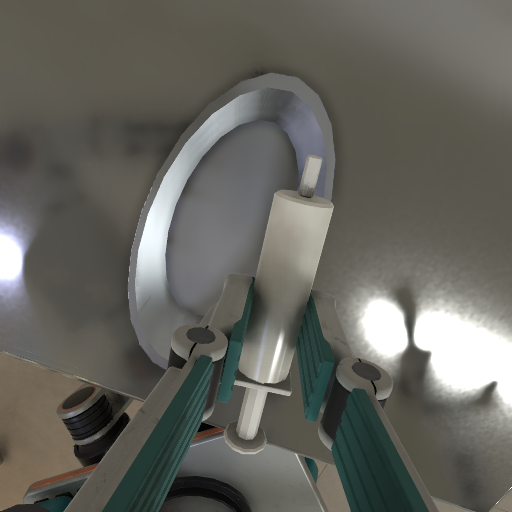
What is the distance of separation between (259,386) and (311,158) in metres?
0.096

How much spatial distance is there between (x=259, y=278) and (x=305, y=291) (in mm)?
19

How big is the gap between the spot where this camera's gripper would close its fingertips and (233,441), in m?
0.064

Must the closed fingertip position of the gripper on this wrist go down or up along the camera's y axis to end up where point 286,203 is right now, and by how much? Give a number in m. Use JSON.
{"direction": "up", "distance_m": 0.048}

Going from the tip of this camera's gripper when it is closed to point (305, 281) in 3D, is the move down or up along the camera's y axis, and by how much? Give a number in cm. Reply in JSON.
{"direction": "up", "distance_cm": 1.8}

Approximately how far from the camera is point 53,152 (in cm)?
24.6

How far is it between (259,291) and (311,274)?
0.073 ft

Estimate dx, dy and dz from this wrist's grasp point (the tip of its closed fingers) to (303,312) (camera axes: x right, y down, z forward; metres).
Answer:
(0.012, -0.005, 0.001)

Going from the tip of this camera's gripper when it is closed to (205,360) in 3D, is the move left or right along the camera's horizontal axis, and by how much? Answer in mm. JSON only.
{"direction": "left", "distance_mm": 22}

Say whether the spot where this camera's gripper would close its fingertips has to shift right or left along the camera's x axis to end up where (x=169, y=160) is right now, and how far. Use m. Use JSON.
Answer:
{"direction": "left", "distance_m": 0.053}

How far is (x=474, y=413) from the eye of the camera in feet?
1.043

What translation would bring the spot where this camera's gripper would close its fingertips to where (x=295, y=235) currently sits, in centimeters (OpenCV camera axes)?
(0.7, -3.6, -1.5)

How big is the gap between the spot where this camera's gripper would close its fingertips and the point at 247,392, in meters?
0.040

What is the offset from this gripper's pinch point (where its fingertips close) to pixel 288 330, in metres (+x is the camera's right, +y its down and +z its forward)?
(0.005, 0.002, -0.002)

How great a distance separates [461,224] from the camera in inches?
10.29

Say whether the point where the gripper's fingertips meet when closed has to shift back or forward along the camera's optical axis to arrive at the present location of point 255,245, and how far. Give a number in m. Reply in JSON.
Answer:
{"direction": "forward", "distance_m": 0.096}

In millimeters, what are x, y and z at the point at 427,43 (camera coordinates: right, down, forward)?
(93, -115, 223)

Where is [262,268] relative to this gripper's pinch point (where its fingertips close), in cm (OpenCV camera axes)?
(-0.5, -2.3, -0.4)

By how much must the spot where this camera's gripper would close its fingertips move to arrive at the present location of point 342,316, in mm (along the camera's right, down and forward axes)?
(52, 14, 117)

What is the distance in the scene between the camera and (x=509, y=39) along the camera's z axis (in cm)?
22.3
